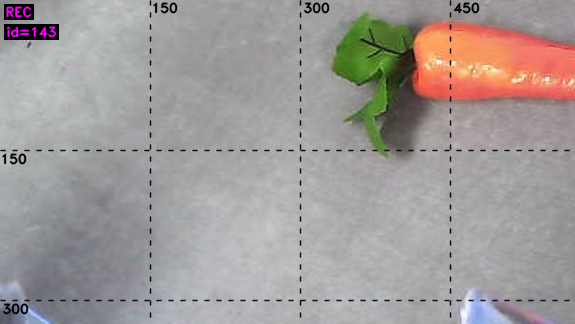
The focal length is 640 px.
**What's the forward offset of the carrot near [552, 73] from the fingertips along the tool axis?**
20.0 centimeters

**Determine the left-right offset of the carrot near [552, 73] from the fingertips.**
15.0 centimeters to the right

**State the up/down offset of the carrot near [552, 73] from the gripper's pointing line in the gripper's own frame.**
0.9 centimeters up

